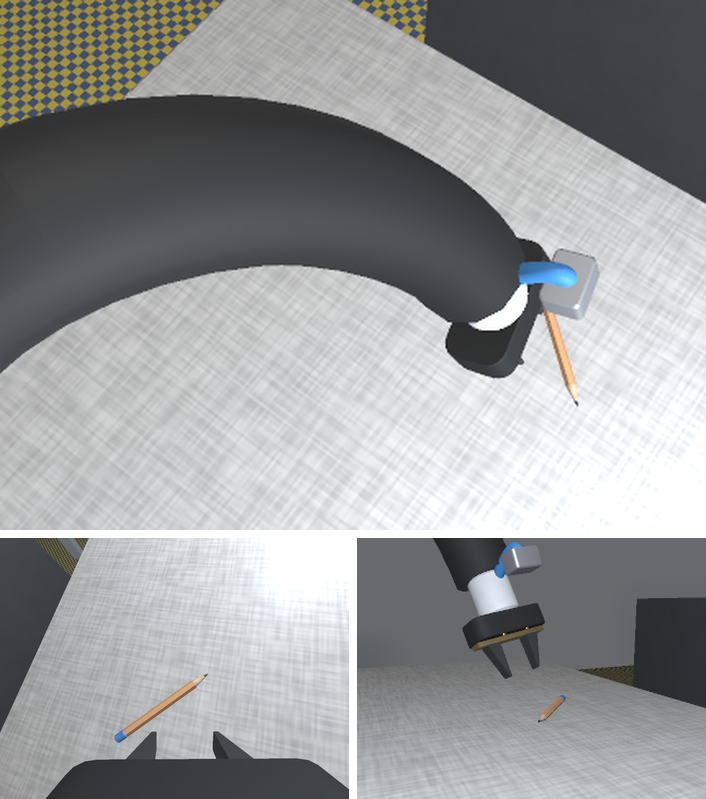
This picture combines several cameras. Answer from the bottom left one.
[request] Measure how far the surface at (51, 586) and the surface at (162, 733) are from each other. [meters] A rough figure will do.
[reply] The estimated distance from the surface at (162, 733) to the surface at (51, 586) is 0.63 m.
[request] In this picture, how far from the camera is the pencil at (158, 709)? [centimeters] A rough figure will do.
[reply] The range from the camera to the pencil at (158, 709) is 16 cm.
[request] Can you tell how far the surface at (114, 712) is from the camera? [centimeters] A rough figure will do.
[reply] The depth of the surface at (114, 712) is 17 cm.
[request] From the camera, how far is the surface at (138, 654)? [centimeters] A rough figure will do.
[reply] From the viewpoint of this photo, the surface at (138, 654) is 19 cm away.
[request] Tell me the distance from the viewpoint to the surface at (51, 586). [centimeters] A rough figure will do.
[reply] The surface at (51, 586) lies at roughly 52 cm from the camera.
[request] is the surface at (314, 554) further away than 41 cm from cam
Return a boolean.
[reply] false
